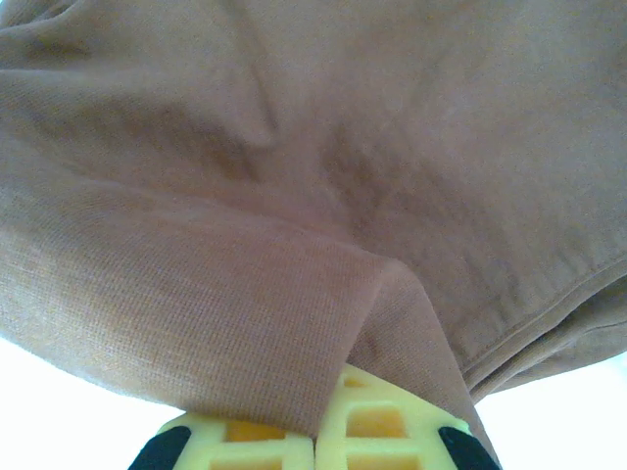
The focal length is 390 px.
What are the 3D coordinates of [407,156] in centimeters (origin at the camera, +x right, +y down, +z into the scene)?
(3.6, -3.2, 14.7)

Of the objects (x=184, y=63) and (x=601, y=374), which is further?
(x=601, y=374)

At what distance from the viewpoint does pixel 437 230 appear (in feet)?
0.495

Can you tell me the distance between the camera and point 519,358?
0.157 m

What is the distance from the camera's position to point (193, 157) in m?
0.131

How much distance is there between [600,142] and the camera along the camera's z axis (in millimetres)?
141

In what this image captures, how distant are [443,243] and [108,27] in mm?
143

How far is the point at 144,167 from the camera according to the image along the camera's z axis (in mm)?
126

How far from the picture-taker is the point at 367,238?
0.504ft

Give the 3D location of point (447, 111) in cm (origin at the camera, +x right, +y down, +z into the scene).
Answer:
(5.0, -4.8, 14.4)

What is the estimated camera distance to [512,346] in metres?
0.152

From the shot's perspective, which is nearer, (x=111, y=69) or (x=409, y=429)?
(x=409, y=429)

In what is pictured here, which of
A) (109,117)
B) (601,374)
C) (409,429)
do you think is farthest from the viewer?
(601,374)

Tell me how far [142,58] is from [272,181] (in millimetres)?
59

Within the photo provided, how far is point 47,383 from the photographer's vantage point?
0.628ft

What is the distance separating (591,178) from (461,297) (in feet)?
0.213

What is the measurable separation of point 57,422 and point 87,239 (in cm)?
17.1

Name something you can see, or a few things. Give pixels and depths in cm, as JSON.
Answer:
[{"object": "pants", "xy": [294, 323], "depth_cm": 7.2}]
